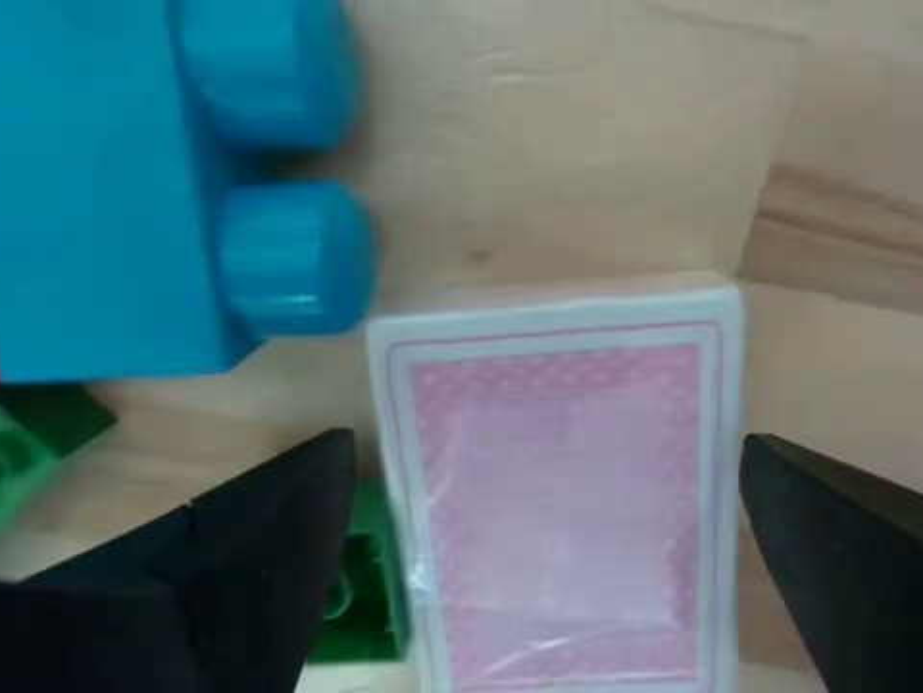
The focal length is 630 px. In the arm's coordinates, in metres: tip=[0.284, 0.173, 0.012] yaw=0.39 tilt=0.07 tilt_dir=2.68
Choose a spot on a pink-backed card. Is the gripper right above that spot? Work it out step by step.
Pink-backed card: pixel (597, 564)
Spot straight below the gripper: (551, 448)
Error right in the picture ≈ 0.009 m
Error up in the picture ≈ -0.025 m
Picture right, in the arm's axes = (cos(yaw), sin(yaw)) = (cos(0.39), sin(0.39)) = (0.925, 0.380)
Picture up, in the arm's axes = (-sin(yaw), cos(yaw)) = (-0.380, 0.925)
Move = error right × picture right + error up × picture up = 0.009 × (0.925, 0.380) + (-0.025) × (-0.380, 0.925) = (0.018, -0.020) m
New position = tip + move = (0.284, 0.173) + (0.018, -0.020) = (0.302, 0.153) m
Length of the move = √(0.018² + (-0.020)²) = 0.027 m
Lined up (within 0.02 m)? 0.027 ≥ 0.02, so no
